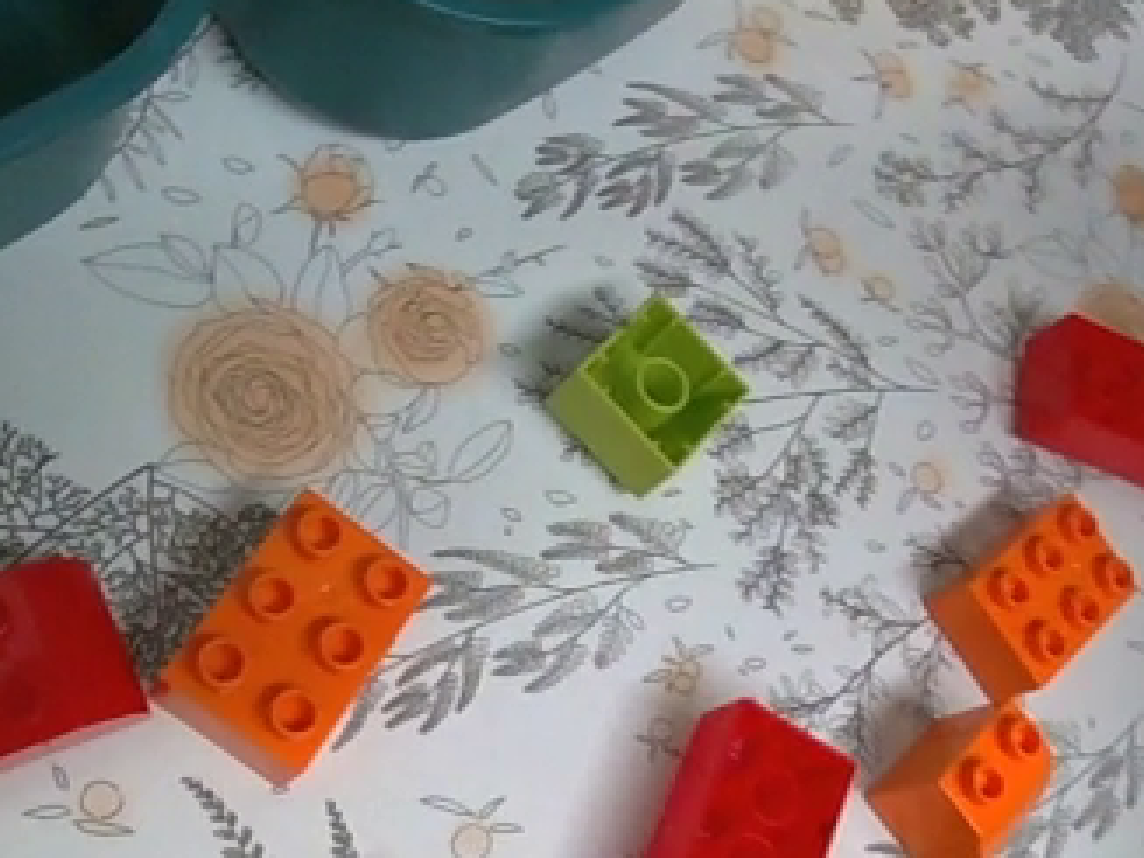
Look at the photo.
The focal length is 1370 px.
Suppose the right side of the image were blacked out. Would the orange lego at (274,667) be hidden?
No.
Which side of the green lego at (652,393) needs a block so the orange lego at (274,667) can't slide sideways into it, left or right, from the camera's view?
Left.
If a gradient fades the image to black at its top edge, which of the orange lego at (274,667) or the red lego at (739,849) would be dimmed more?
The orange lego.
